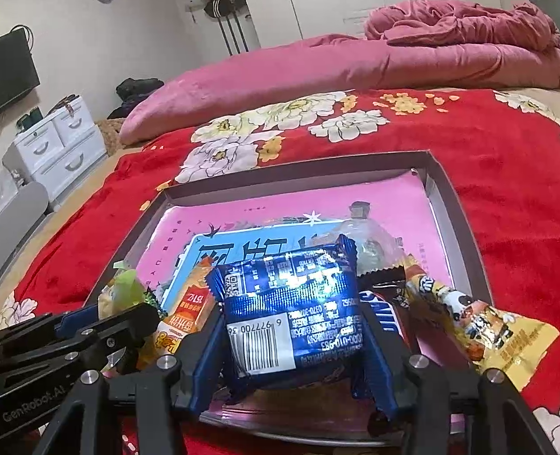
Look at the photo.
Operator: distance between the yellow cartoon-printed packet seen at [479, 327] and the spot at pixel [403, 95]?
Robot: 42.3 centimetres
Operator: Estimate how far from the lens the orange packet seen at [187, 309] is.
Robot: 17.3 centimetres
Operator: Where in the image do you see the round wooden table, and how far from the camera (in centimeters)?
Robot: no round wooden table in this image
Operator: Point to a dark blue snack bag, then give the depth in centimeters.
Robot: [292, 318], 9.6 centimetres
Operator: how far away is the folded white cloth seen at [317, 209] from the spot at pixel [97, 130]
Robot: folded white cloth not found
